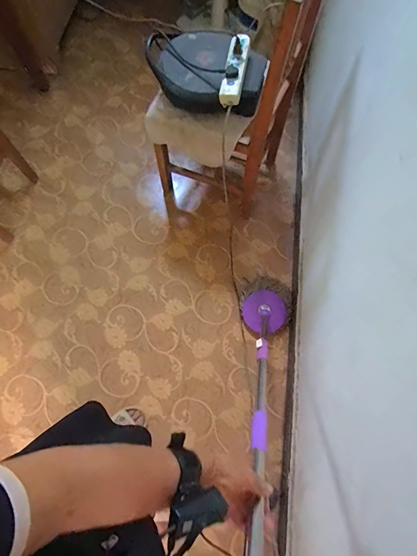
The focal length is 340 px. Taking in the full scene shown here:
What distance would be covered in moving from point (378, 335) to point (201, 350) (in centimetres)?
63.9

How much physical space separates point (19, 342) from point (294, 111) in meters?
1.441

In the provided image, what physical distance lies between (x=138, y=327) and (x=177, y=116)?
0.726 metres

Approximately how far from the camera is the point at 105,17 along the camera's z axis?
1493mm

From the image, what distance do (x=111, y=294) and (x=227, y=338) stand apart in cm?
47.2

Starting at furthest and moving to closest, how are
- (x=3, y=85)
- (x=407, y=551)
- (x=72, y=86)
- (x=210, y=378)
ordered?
(x=72, y=86)
(x=3, y=85)
(x=210, y=378)
(x=407, y=551)

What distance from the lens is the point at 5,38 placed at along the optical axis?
49.54 inches

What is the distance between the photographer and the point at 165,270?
1.310 meters

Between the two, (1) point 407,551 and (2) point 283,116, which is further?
(2) point 283,116

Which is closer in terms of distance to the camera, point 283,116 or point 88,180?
point 283,116

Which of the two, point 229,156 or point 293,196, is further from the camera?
point 293,196

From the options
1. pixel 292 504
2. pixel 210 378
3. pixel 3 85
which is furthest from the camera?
pixel 3 85

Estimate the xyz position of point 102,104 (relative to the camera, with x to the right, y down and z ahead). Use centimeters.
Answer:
(-47.9, -78.7, 154.3)

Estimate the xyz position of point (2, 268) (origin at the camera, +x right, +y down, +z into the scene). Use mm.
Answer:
(-794, -38, 1308)

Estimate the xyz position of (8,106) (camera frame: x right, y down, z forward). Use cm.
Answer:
(-81.3, -69.8, 138.3)

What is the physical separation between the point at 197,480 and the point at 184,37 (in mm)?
1110

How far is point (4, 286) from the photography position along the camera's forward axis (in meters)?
1.279

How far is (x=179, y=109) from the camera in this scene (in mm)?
1026

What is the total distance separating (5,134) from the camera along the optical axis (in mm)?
1415

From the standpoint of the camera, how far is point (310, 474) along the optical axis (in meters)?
0.865

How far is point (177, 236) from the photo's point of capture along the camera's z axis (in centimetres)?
135.8

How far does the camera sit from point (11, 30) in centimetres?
128.3

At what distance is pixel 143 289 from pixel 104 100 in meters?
0.910
